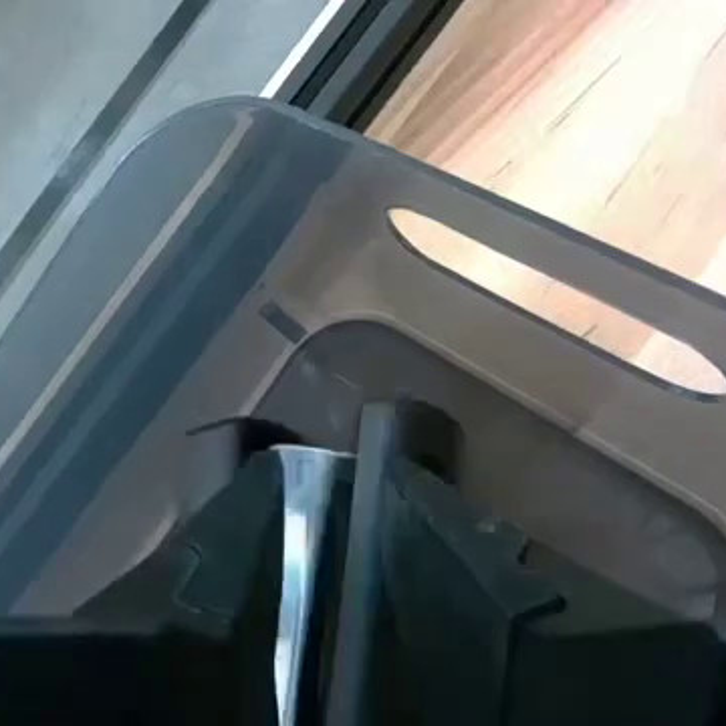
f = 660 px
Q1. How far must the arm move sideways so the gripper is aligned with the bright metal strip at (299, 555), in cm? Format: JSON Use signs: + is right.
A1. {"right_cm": -0.6}

